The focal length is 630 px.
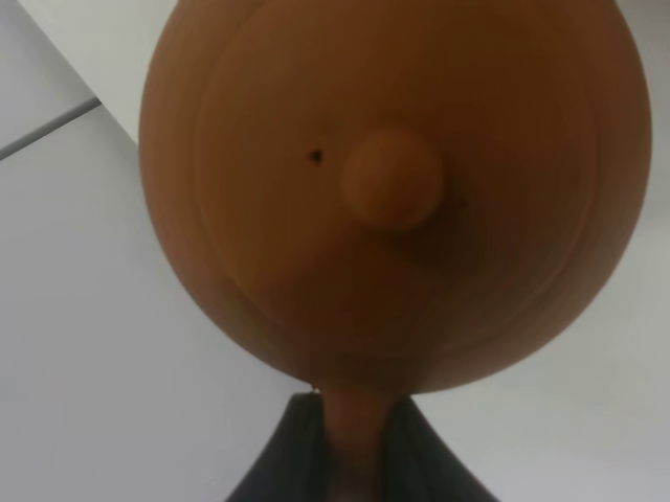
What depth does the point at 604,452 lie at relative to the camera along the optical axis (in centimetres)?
27.2

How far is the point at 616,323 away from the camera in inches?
8.77

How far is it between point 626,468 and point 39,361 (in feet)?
0.853

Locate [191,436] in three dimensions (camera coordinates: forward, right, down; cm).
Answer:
(33.8, -7.5, 9.9)

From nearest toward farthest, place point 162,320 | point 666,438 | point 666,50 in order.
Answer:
point 666,50
point 666,438
point 162,320

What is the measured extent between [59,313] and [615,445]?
0.248 metres

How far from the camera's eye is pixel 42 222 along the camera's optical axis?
0.285 meters

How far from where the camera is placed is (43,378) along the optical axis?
290mm

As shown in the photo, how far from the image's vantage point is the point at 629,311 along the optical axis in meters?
0.217

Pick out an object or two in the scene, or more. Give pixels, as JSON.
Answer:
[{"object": "teapot", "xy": [398, 188]}]

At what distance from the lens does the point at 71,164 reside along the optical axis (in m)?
0.290

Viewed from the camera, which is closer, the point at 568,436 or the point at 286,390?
the point at 568,436

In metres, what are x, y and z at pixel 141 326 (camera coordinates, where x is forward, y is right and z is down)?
(0.309, -0.092, 0.038)

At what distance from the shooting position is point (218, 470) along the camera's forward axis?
0.349 meters

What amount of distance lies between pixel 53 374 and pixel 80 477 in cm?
5.3

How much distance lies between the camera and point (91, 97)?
0.293 metres

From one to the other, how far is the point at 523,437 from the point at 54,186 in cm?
24.0

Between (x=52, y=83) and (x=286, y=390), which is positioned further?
(x=286, y=390)
